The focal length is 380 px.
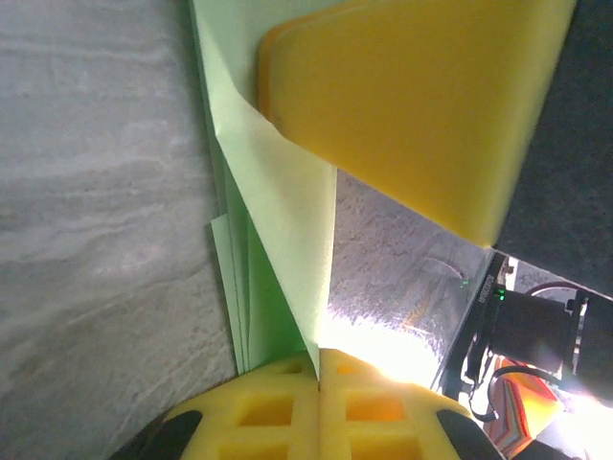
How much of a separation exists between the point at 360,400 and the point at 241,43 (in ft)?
0.222

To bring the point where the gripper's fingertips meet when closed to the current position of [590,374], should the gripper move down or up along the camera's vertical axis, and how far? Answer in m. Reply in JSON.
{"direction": "down", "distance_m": 0.074}

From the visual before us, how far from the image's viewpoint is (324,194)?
89 millimetres

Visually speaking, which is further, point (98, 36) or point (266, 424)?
point (266, 424)

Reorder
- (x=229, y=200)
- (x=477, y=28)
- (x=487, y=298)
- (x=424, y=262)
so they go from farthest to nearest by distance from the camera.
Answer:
(x=487, y=298)
(x=424, y=262)
(x=229, y=200)
(x=477, y=28)

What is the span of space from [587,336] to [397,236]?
24.7 centimetres

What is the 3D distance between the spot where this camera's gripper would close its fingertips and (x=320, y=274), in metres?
0.024

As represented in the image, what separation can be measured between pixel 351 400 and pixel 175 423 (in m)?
0.031

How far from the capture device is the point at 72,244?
48 millimetres

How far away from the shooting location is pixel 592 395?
0.284m

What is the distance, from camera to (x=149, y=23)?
0.168 ft

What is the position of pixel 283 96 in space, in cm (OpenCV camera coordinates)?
(-0.5, -2.2, 6.0)

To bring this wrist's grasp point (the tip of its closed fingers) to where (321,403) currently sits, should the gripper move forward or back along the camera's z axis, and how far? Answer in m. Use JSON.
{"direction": "back", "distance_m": 0.027}

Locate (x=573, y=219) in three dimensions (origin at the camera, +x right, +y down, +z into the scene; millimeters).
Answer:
(35, -1, 50)

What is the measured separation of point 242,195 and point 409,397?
0.048 m

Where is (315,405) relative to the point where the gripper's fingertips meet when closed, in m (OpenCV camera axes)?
(-0.001, -0.005, -0.028)

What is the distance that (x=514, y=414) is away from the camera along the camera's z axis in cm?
63.3

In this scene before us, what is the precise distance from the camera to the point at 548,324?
315 mm

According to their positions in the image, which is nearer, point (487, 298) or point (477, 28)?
point (477, 28)

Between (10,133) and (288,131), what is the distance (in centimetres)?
3.7

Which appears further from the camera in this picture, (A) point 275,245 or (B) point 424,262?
(B) point 424,262

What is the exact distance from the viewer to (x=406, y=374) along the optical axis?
19.2 cm

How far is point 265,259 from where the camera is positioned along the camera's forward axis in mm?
79

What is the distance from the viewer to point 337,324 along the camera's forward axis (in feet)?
0.379

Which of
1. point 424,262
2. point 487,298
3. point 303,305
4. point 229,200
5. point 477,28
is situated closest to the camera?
point 477,28

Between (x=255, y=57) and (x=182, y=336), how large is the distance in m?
0.051

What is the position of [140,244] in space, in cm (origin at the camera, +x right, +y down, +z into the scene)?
(-2.6, 0.2, 5.6)
